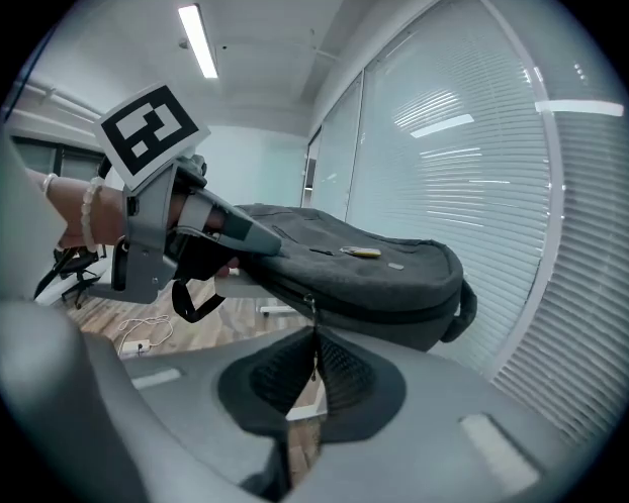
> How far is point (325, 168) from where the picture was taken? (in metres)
1.70 m.
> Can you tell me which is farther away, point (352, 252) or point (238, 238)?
Point (352, 252).
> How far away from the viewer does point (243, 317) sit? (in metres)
1.26 m.
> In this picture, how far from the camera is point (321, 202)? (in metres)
1.76 m.
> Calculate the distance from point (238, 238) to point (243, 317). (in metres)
1.41 m.
